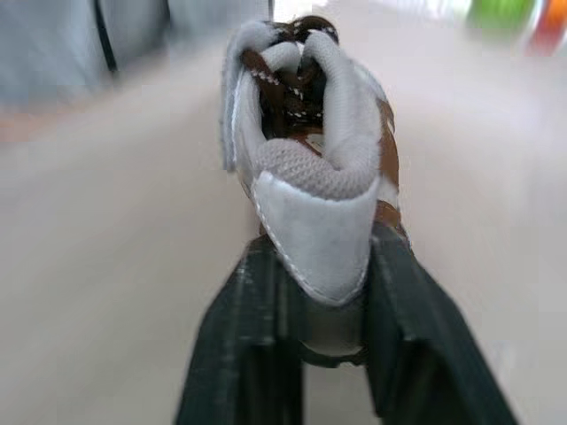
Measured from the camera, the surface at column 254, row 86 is 9.1 cm away.
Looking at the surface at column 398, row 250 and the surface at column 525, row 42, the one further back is the surface at column 525, row 42.
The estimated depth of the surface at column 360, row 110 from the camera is 7.9 cm.
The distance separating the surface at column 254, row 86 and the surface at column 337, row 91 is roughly 2.2 cm.
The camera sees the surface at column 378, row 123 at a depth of 7.8 cm.
